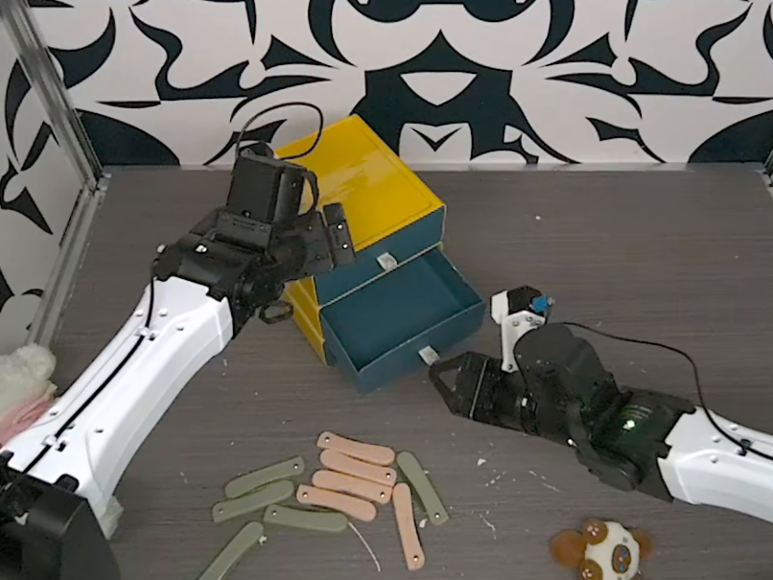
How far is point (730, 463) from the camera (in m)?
0.55
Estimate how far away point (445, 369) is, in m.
0.78
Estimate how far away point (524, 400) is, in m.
0.70
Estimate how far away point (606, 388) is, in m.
0.64
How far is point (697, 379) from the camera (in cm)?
63.7
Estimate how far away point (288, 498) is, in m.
0.87
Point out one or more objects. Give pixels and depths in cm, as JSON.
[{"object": "pink folding knife top", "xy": [352, 445], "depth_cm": 91.5}, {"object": "pink folding knife upright", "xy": [411, 543], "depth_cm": 84.4}, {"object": "olive folding knife", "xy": [299, 518], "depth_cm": 86.4}, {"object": "olive folding knife", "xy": [280, 492], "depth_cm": 87.7}, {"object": "brown white plush toy", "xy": [608, 556], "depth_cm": 80.8}, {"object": "olive folding knife", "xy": [245, 481], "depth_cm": 88.5}]
